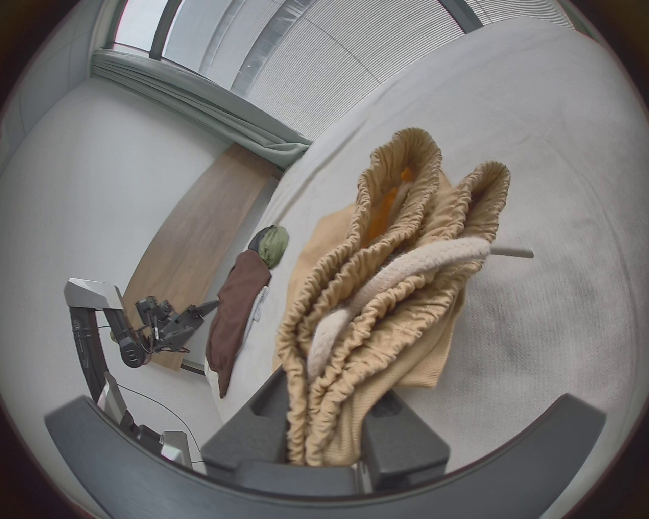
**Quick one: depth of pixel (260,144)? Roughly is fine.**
105 centimeters

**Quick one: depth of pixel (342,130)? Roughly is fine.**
62 centimeters

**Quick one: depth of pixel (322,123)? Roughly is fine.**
99 centimeters

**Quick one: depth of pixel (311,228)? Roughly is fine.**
37 centimeters

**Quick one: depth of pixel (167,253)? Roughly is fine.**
71 centimeters

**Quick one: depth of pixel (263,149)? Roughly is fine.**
106 centimeters

